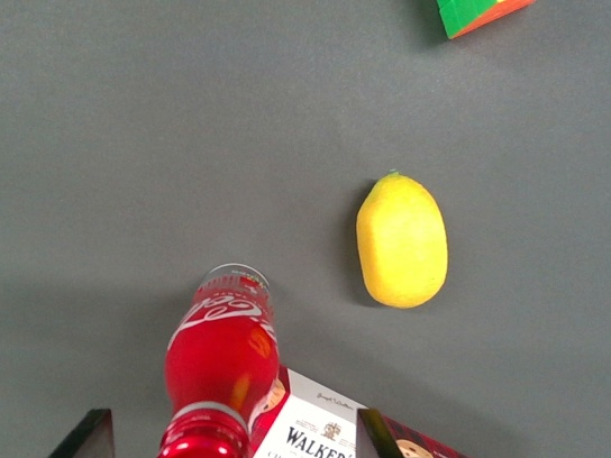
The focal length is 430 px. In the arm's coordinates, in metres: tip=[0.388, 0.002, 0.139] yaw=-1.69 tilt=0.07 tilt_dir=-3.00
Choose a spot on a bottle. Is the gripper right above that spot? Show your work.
Bottle: pixel (222, 354)
Spot straight below the gripper: (229, 418)
Offset right in the picture ≈ -0.003 m
Offset up in the picture ≈ 0.017 m
Picture right, in the arm's axes = (cos(yaw), sin(yaw)) = (cos(-1.69), sin(-1.69)) = (-0.119, -0.993)
Picture up, in the arm's axes = (-sin(yaw), cos(yaw)) = (0.993, -0.119)
Move = offset right · picture right + offset up · picture up = -0.003 · (-0.119, -0.993) + 0.017 · (0.993, -0.119) = (0.017, 0.001) m
Goal = tip + move = (0.388, 0.002) + (0.017, 0.001) = (0.405, 0.003) m
Length of the move = √(0.017² + 0.001²) = 0.017 m
Lined up (within 0.02 m)? 0.017 < 0.02, so yes
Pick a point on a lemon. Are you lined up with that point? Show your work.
Lemon: pixel (400, 223)
Spot straight below the gripper: (229, 418)
Offset right in the picture ≈ 0.095 m
Offset up in the picture ≈ 0.059 m
Picture right, in the arm's axes = (cos(yaw), sin(yaw)) = (cos(-1.69), sin(-1.69)) = (-0.119, -0.993)
Picture up, in the arm's axes = (-sin(yaw), cos(yaw)) = (0.993, -0.119)
Move = offset right · picture right + offset up · picture up = 0.095 · (-0.119, -0.993) + 0.059 · (0.993, -0.119) = (0.047, -0.101) m
Goal = tip + move = (0.388, 0.002) + (0.047, -0.101) = (0.435, -0.099) m
Length of the move = √(0.047² + (-0.101)²) = 0.111 m
Lined up (within 0.02 m)? 0.111 ≥ 0.02, so no
